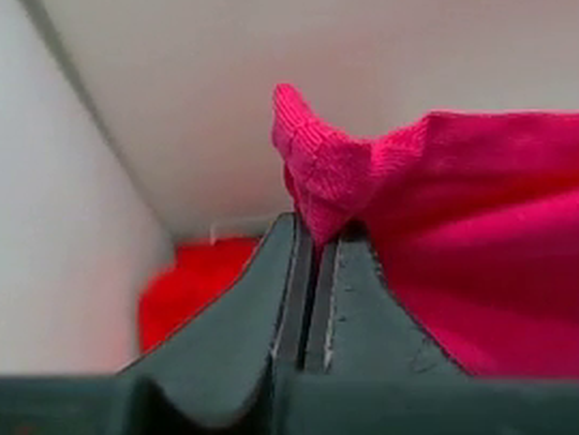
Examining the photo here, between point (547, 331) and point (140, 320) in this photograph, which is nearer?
point (547, 331)

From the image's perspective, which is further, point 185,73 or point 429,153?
point 185,73

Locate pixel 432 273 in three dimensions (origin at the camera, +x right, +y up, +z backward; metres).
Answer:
(0.027, -0.010, -0.156)

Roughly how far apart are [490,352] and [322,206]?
0.186 ft

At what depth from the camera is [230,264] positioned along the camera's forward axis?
0.811 metres

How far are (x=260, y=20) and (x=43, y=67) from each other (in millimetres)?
166

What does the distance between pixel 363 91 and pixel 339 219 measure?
567mm

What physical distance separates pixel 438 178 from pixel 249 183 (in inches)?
25.48

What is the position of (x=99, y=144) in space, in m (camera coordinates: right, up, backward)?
(-0.159, 0.062, -0.723)

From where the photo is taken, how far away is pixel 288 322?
0.097 metres

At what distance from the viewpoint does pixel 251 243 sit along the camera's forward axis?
83.5 centimetres

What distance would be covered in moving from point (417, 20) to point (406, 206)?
50.7 cm

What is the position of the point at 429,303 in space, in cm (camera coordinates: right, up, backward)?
(2.7, -1.6, -16.2)

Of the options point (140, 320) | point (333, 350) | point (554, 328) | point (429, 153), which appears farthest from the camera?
point (140, 320)

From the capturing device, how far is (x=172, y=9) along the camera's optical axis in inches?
24.89

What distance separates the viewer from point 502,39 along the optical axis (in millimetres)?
638

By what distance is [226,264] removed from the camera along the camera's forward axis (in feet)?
2.666

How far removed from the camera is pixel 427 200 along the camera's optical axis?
14.8cm

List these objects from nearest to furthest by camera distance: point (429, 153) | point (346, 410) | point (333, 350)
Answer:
point (346, 410) → point (333, 350) → point (429, 153)

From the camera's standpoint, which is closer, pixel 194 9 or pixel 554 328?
pixel 554 328

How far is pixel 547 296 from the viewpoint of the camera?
163 mm

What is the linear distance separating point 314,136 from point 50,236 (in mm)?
525

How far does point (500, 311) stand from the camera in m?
0.165
